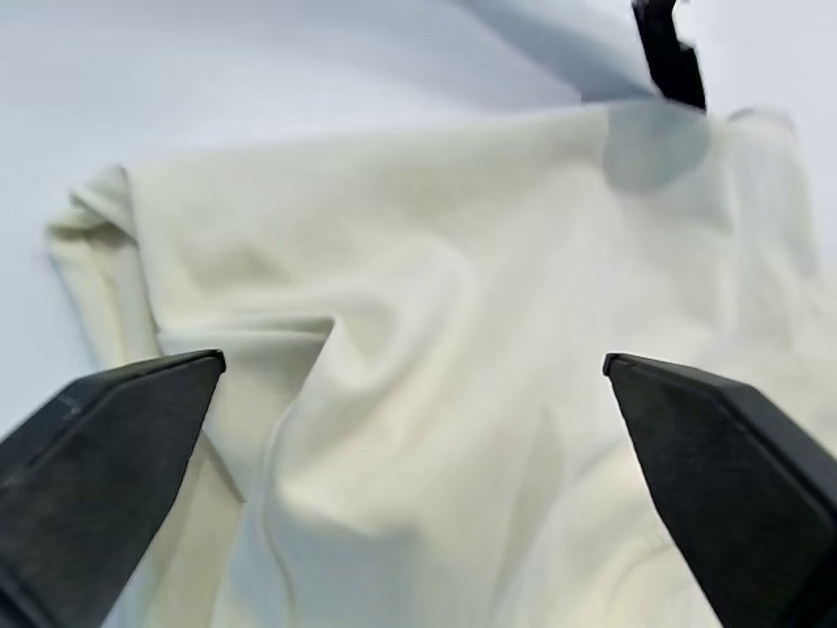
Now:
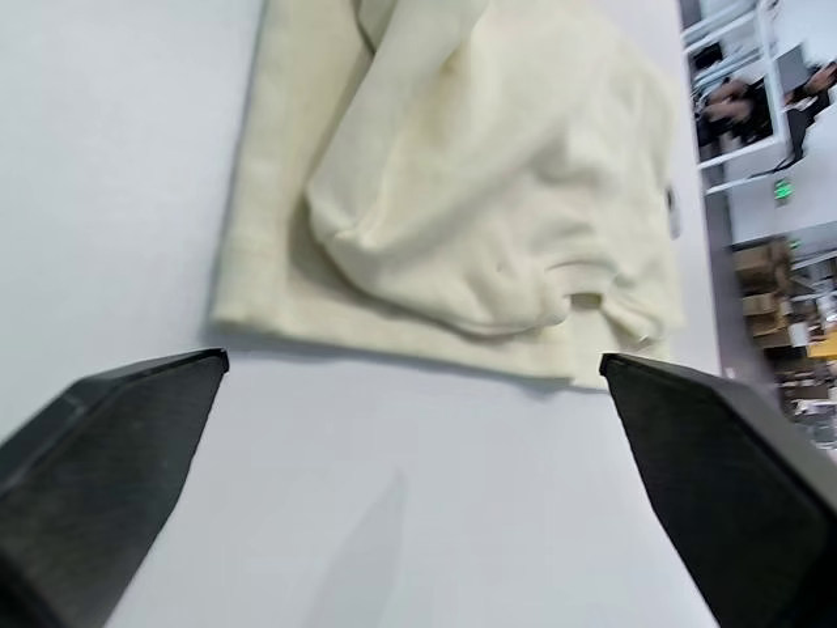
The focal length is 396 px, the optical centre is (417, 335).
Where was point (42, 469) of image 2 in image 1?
on the gripper
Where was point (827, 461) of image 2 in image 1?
on the gripper
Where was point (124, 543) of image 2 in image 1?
on the gripper
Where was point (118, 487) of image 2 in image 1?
on the gripper
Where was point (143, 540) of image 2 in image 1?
on the gripper
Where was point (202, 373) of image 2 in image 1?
on the gripper
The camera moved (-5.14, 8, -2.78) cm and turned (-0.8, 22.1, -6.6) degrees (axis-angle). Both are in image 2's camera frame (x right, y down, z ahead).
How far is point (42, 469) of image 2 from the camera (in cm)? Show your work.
In image 1: it moves with the camera, so can't triangulate
Estimated depth ~ 4.9 cm
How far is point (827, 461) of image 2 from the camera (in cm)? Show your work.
In image 1: it moves with the camera, so can't triangulate
Estimated depth ~ 5.2 cm
